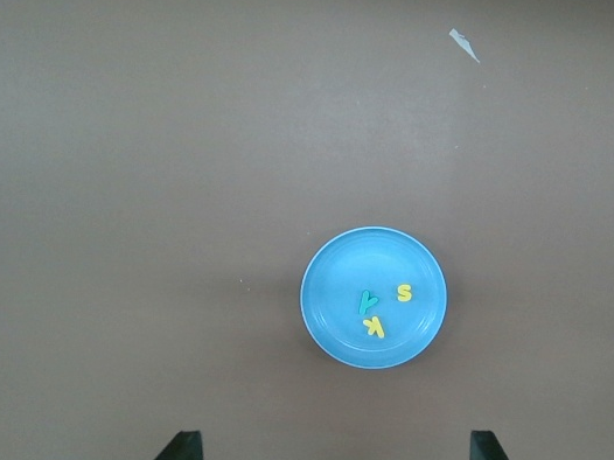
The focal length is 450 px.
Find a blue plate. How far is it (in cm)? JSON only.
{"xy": [375, 285], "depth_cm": 62.8}
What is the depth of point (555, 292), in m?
0.64
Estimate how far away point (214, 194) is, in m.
0.61
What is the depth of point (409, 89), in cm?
58.7
